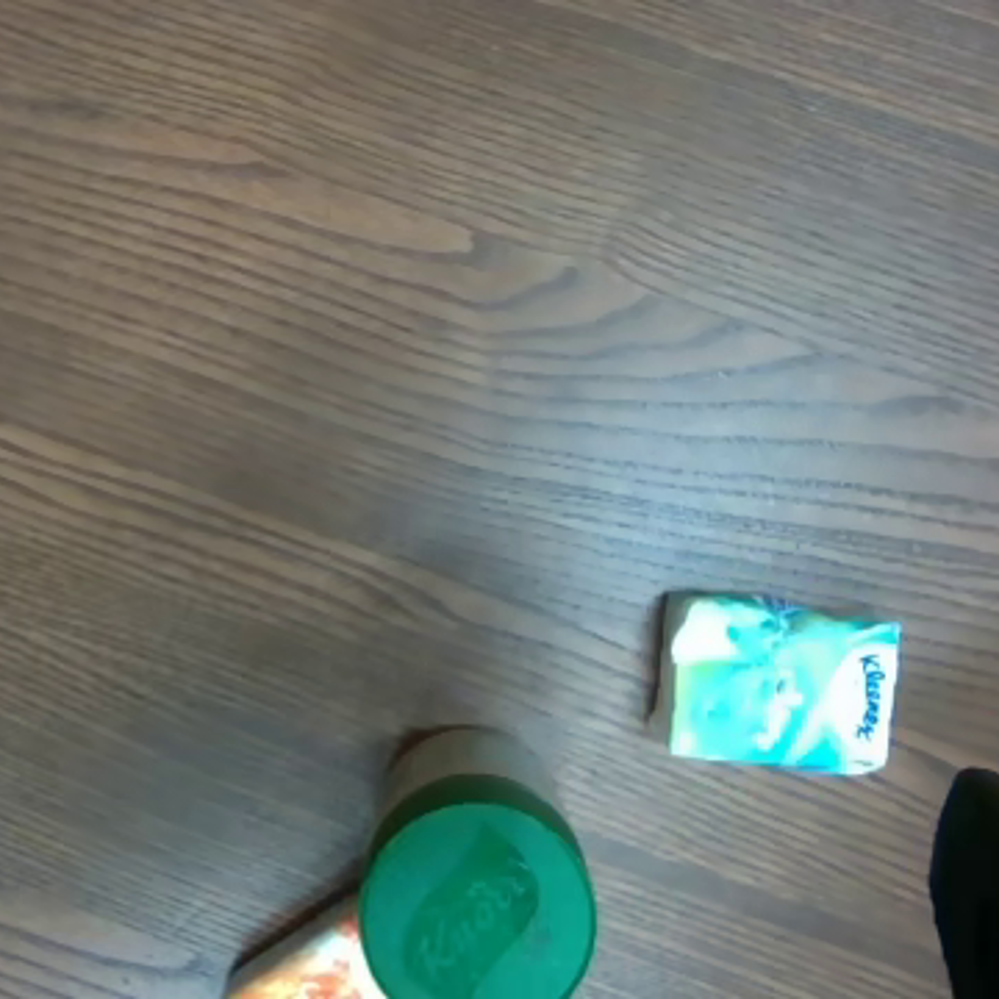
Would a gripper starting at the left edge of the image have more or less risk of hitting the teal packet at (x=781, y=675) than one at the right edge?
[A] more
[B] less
[B] less
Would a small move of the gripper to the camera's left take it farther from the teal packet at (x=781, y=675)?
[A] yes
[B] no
[A] yes
